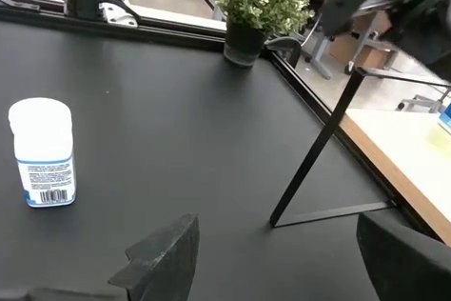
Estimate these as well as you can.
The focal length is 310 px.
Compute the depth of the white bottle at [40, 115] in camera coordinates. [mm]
The white bottle at [40, 115] sits about 225 mm away.
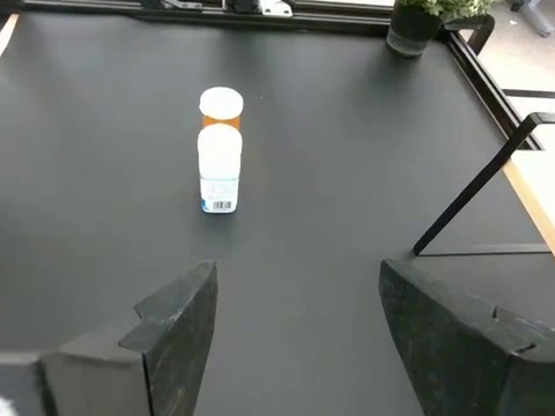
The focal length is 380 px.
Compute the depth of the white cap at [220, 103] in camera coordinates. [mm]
The white cap at [220, 103] sits about 398 mm away.
